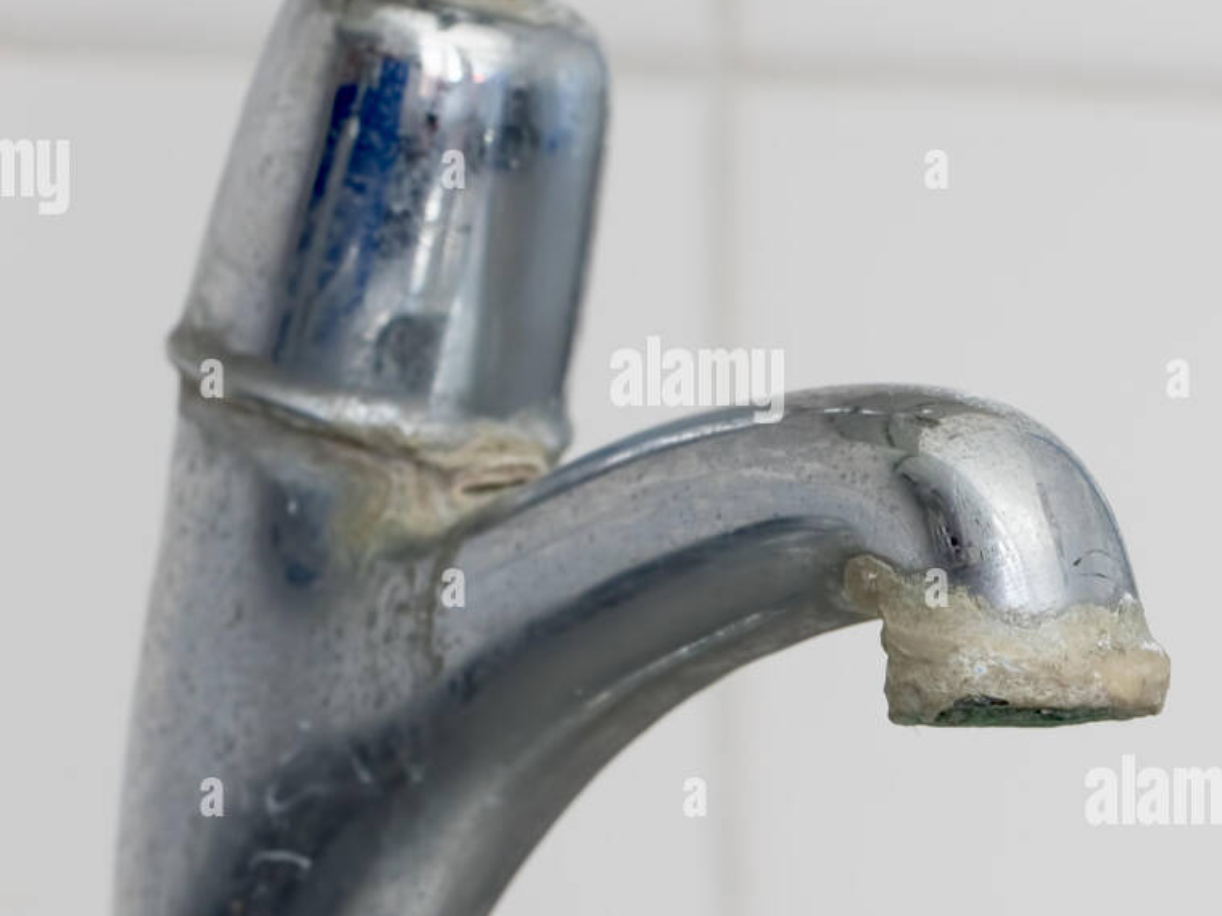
longest side of the spout tip: 2.8 cm
the curved metal pipe depth: 32.1 cm
